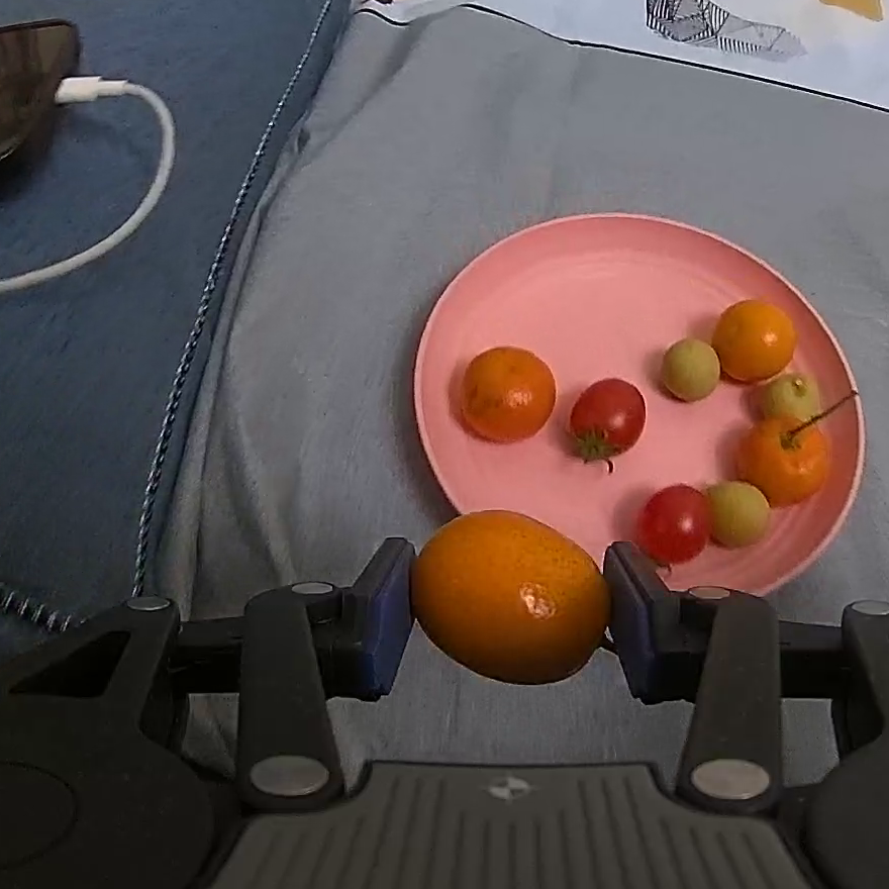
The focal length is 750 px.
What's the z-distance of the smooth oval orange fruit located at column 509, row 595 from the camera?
125 mm or so.
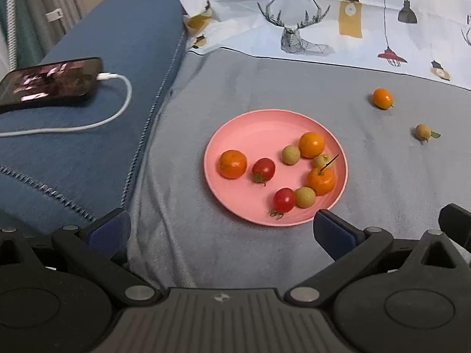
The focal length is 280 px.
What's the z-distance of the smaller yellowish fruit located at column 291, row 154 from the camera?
389 mm or so.
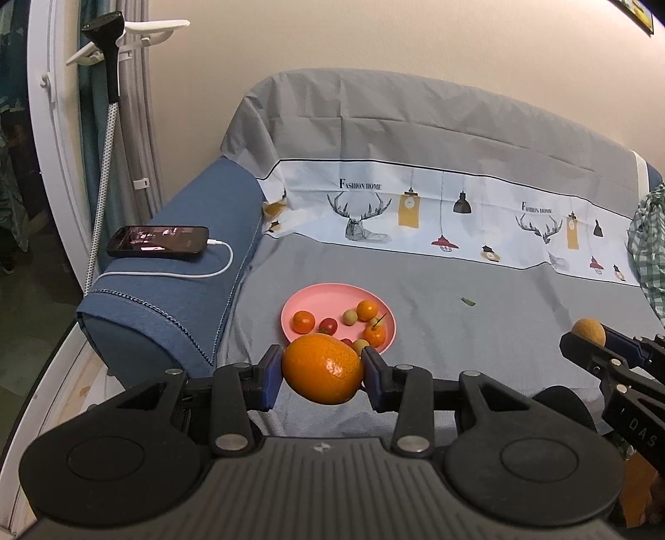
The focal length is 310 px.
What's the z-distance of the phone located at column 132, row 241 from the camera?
413 mm or so.
